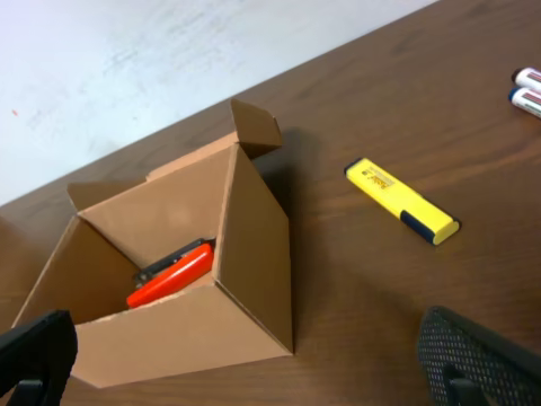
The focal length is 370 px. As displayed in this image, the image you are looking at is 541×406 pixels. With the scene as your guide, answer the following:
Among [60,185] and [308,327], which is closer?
[308,327]

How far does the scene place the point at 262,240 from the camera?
273 mm

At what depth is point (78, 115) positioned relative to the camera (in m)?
0.688

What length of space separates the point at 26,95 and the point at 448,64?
71.0cm

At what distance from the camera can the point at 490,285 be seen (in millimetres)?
230

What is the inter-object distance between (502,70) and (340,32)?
256 millimetres

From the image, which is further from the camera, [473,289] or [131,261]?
[131,261]

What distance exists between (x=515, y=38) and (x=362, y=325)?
0.333 metres

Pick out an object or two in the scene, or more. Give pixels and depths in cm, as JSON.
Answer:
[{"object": "highlighter", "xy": [402, 202], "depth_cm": 28.5}, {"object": "box", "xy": [257, 271], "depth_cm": 24.8}]

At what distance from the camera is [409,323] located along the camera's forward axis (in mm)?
236

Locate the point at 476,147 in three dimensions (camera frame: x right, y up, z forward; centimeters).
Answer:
(16.6, 4.5, 30.8)

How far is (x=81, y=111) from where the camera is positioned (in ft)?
2.228

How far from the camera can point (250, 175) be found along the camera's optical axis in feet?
0.975

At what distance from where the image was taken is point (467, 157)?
30.6 centimetres

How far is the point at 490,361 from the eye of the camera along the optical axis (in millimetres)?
71

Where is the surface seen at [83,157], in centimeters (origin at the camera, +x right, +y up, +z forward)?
(-40.6, 9.9, 76.4)

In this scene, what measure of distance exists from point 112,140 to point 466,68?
62.4cm

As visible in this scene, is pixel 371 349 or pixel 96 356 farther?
pixel 96 356
